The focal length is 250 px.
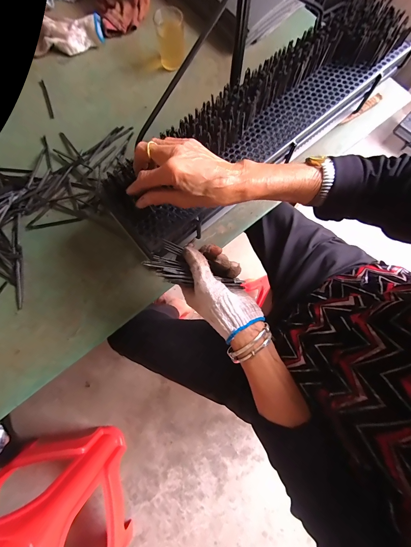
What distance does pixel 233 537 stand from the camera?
89.2 cm

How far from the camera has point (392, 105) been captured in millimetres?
526

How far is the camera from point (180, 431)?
0.950 metres

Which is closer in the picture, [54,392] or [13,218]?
[13,218]

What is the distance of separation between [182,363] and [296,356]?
0.824 feet

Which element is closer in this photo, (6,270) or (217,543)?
(6,270)

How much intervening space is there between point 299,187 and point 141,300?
1.036 ft

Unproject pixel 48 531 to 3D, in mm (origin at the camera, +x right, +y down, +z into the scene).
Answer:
(-367, 603, 577)

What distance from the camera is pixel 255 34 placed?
54.7 cm

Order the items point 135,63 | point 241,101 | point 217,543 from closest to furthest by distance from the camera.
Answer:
point 241,101, point 135,63, point 217,543

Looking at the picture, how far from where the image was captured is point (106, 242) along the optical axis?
464mm

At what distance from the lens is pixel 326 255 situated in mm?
479

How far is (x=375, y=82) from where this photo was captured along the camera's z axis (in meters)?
0.453

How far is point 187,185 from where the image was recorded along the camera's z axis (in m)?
0.281

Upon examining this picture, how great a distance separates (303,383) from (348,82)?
50.6 centimetres

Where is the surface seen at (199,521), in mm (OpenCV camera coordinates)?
(-21, 898, 895)

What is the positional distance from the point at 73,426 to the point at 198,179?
106.5 cm

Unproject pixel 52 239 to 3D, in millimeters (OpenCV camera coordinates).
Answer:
(-288, -63, 466)

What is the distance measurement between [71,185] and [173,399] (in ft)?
2.796

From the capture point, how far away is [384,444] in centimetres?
20.8

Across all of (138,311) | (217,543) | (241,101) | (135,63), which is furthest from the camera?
(217,543)

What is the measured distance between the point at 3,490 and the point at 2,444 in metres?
0.210

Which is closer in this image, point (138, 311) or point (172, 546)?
point (138, 311)
